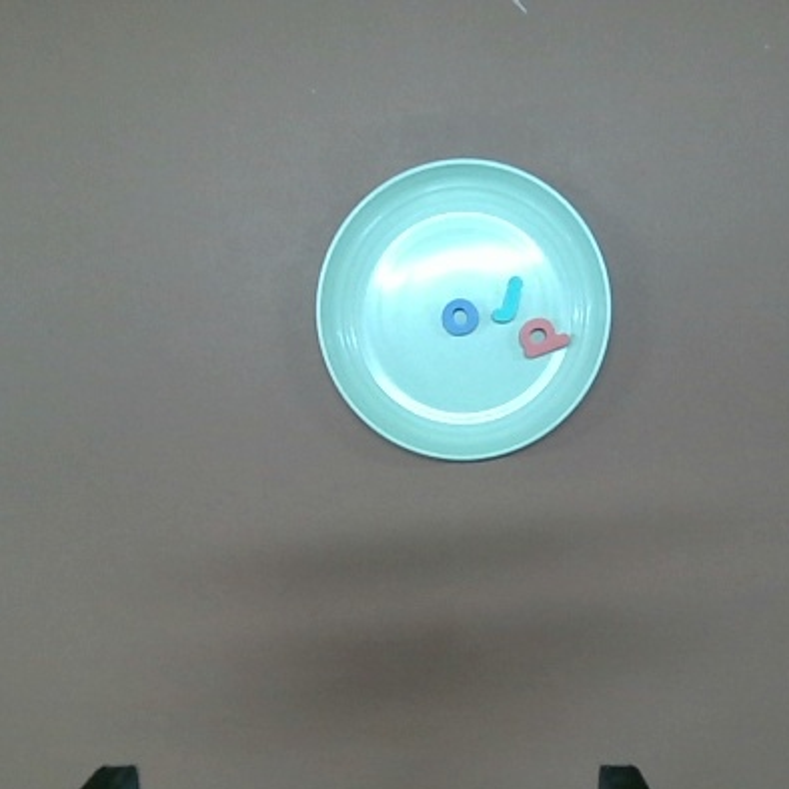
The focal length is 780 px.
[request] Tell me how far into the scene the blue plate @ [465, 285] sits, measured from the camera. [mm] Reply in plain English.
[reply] In this image, the depth of the blue plate @ [465, 285] is roughly 536 mm.
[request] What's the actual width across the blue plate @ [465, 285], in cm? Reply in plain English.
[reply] The real-world width of the blue plate @ [465, 285] is close to 19.6 cm.
